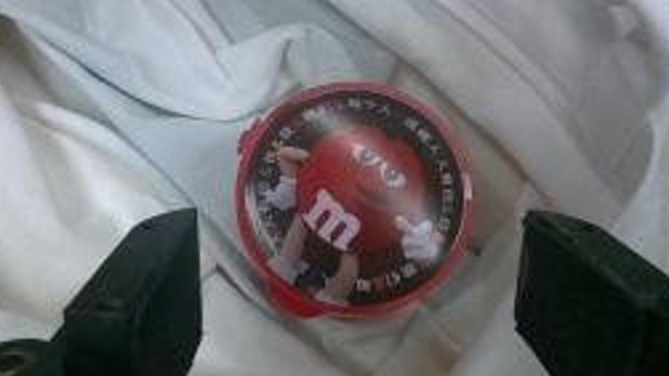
Once the photo is flipped top to bottom, which side of the frame holds the bag at (27, 52), left or right? left
Which vertical rule-of-thirds line is the bag at (27, 52) nearer to: left or right? left
